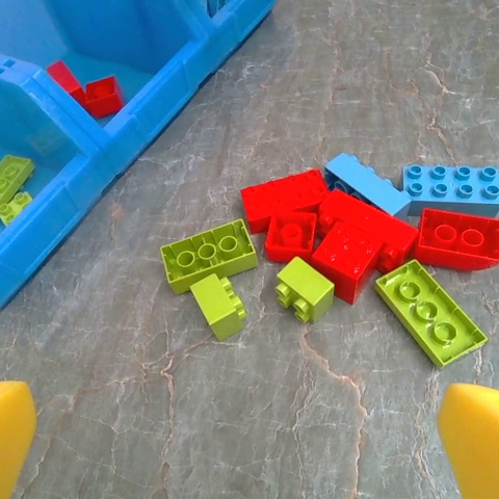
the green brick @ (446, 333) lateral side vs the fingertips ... right
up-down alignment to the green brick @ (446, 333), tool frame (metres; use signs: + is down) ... 0.080
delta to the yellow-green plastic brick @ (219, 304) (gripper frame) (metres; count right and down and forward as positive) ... [-0.010, 0.071, 0.149]
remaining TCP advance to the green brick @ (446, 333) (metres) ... 0.133
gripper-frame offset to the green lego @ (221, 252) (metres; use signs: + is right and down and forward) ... [-0.010, 0.056, 0.194]
